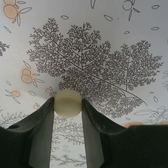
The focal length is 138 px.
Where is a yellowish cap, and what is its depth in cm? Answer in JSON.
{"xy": [68, 104], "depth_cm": 13.5}
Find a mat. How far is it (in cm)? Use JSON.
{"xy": [125, 21], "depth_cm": 10.5}
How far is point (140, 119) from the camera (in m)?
0.161
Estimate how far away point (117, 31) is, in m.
0.109
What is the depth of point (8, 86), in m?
0.141
